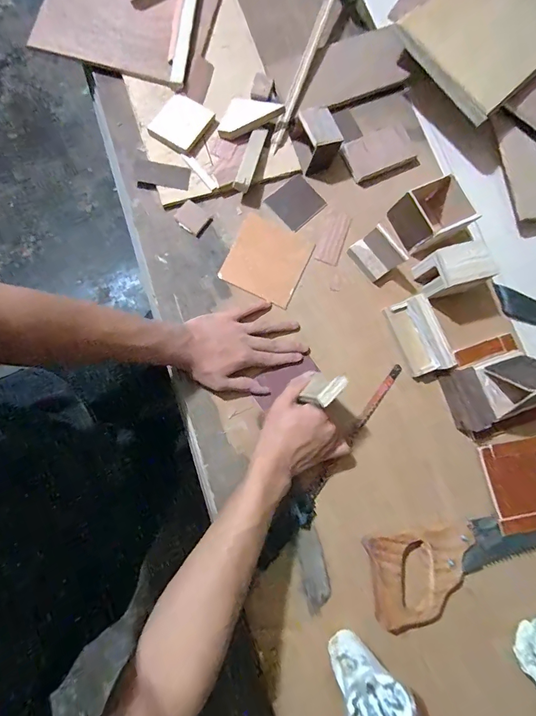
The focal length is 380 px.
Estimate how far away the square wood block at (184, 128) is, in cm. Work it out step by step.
Edges: (196, 101), (163, 144)
Real span ≈ 7.9 cm
Span in pixels = sqrt((196 - 163)^2 + (144 - 101)^2) = 54 px
Depth = focal length * real span / span in pixels = 380 * 7.9 / 54 = 55.6 cm
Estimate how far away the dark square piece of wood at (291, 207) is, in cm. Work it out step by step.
Edges: (278, 218), (312, 187)
Real span ≈ 6.8 cm
Span in pixels = sqrt((312 - 278)^2 + (218 - 187)^2) = 46 px
Depth = focal length * real span / span in pixels = 380 * 6.8 / 46 = 56.2 cm
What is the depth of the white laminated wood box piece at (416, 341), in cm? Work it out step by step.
Edges: (404, 300), (436, 372)
Real span ≈ 10.8 cm
Span in pixels = sqrt((436 - 404)^2 + (372 - 300)^2) = 79 px
Depth = focal length * real span / span in pixels = 380 * 10.8 / 79 = 51.9 cm
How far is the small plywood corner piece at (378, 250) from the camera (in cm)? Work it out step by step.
Edges: (364, 236), (391, 271)
Real span ≈ 6.3 cm
Span in pixels = sqrt((391 - 364)^2 + (271 - 236)^2) = 44 px
Depth = focal length * real span / span in pixels = 380 * 6.3 / 44 = 54.4 cm
